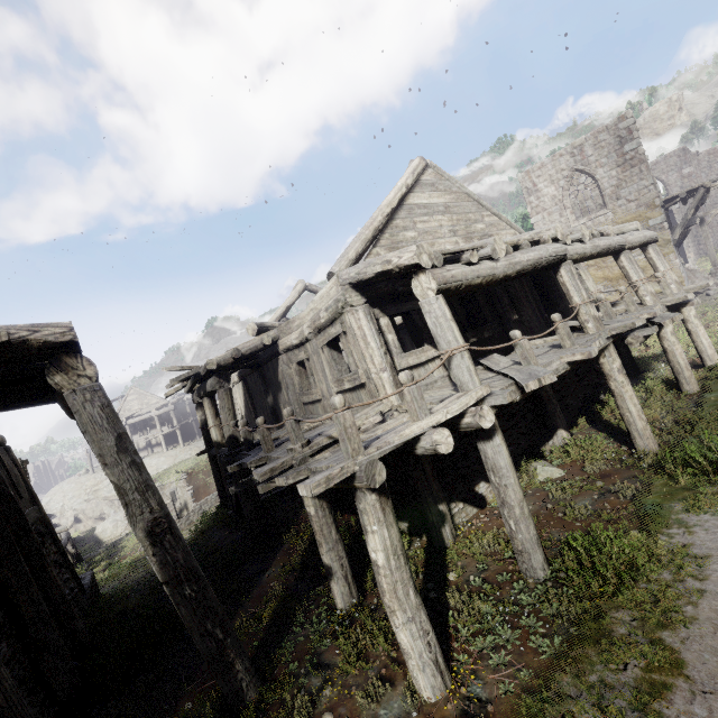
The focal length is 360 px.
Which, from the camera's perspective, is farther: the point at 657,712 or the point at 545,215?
the point at 545,215

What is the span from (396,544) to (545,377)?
3304 mm

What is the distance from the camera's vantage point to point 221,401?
10391mm

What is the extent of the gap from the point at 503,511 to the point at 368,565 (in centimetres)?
322

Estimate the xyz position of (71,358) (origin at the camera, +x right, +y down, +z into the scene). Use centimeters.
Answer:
(-392, -1, 489)

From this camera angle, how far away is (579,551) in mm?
5258

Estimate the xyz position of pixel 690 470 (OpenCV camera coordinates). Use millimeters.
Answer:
(5804, 1954, 6285)

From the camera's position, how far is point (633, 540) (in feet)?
17.7

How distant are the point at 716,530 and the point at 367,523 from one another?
4854 millimetres

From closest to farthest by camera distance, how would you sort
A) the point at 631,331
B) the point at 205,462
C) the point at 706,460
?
the point at 706,460, the point at 631,331, the point at 205,462

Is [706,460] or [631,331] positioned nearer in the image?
[706,460]

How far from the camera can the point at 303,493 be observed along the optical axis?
4.09 meters

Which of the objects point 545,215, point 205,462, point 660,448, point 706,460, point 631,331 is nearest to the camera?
point 706,460

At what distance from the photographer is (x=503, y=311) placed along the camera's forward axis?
995 centimetres

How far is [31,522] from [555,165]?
28.7m

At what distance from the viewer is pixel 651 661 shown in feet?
11.7

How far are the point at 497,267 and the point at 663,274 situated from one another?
9.21 metres

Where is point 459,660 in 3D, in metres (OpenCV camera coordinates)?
(1.25, 3.74, 4.46)

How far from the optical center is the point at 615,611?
14.1 feet

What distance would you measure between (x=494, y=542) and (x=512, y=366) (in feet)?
10.9

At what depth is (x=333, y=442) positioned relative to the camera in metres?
6.39

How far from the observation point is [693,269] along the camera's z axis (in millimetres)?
22547
